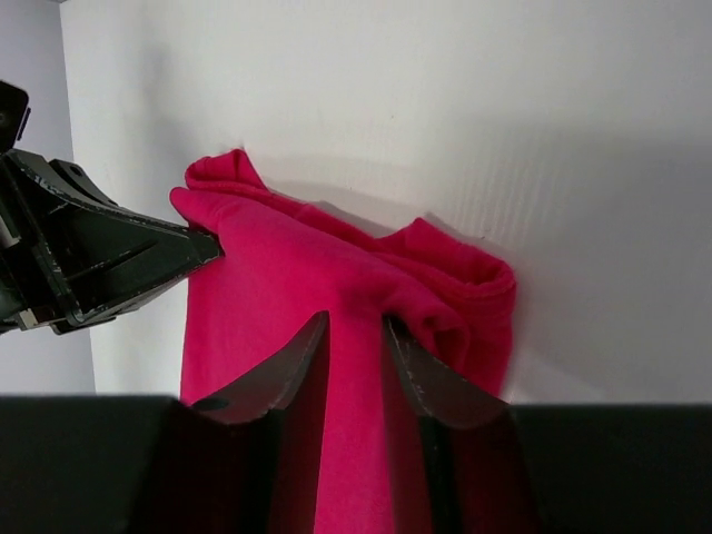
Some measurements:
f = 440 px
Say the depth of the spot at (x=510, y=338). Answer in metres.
0.140 meters.
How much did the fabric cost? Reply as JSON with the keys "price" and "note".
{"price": null, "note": "The price can't be told from the photo."}
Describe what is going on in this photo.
A bright pinkish-red piece of fabric lies folded on a plain white surface. A black gripper reaching in from the left is holding or touching one edge of it, while the dark jaws of the camera's own gripper are over the cloth at the bottom of the view.
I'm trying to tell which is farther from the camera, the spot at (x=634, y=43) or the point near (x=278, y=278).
The point near (x=278, y=278).
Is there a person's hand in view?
No, none is visible.
